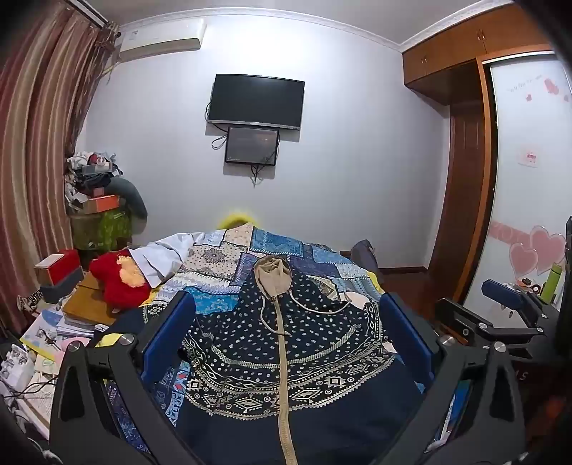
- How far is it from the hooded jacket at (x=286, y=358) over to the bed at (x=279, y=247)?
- 68 cm
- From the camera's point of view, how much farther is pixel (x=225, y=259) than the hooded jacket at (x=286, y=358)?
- 48 cm
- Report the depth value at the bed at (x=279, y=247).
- 106 cm
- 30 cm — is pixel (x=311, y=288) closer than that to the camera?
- No
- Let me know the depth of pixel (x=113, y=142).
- 141 cm
